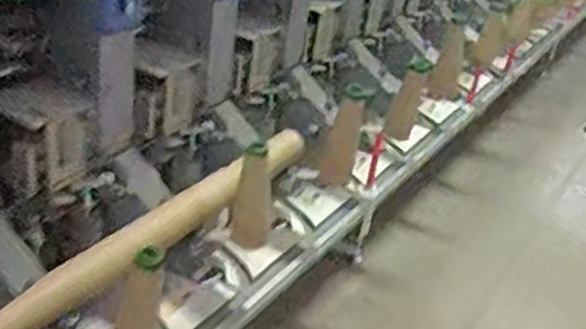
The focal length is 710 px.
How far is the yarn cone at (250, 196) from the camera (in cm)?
125.7
